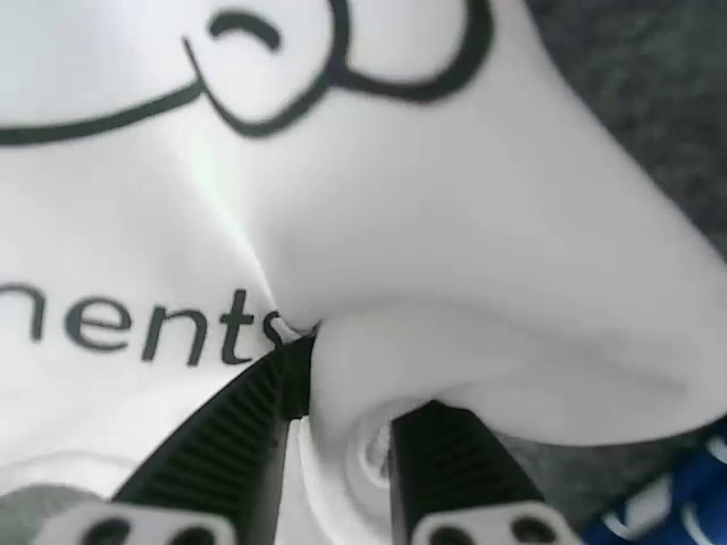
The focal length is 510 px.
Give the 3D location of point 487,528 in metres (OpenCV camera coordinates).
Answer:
(0.017, 0.039, 0.079)

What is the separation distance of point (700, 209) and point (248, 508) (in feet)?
0.35

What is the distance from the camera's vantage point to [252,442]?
0.11 m

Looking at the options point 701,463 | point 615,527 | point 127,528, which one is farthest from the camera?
point 615,527

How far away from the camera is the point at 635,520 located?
0.546 feet

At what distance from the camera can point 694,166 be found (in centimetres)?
10.4

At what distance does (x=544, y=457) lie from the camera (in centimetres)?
16.2

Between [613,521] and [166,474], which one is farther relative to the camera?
[613,521]

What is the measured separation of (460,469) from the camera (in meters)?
0.10

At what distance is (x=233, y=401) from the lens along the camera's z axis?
4.52 inches

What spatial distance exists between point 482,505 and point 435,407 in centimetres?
3.1

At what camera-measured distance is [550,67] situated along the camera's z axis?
0.10 m

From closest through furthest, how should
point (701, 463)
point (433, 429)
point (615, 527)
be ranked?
1. point (433, 429)
2. point (701, 463)
3. point (615, 527)

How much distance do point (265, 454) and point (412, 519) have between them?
3.4cm

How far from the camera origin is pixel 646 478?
6.53 inches

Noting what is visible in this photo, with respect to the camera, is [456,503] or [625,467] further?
[625,467]

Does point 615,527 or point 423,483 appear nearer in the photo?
point 423,483

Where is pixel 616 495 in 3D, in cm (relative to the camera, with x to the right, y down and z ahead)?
(8.1, 7.5, 17.2)

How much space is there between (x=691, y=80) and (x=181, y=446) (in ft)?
0.39

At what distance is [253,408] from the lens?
11.5cm

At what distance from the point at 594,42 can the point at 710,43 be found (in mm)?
20

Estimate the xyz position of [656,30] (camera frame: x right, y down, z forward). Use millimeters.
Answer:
(49, -43, 90)
